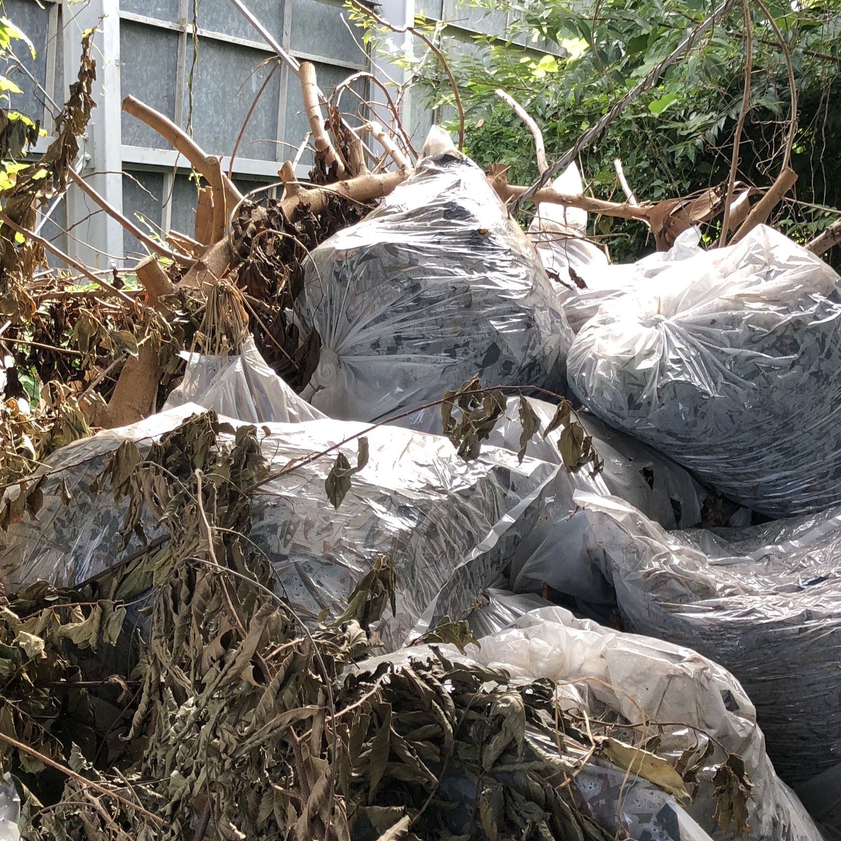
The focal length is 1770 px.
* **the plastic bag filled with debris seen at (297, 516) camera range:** 1.68 meters
